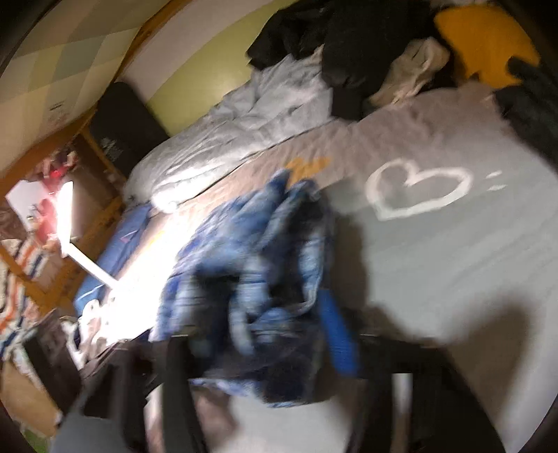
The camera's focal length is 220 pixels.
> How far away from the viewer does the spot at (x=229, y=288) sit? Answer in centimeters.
12.8 cm from the camera.
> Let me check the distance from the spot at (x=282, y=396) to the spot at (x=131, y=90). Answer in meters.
Roughly 1.331 m.
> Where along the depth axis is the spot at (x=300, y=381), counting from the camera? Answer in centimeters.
It's 10.8 cm away.
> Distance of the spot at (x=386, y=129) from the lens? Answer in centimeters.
31.7 cm or so.
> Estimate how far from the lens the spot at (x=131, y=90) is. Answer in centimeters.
Around 73.7 cm.
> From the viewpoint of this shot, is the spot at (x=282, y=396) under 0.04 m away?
no
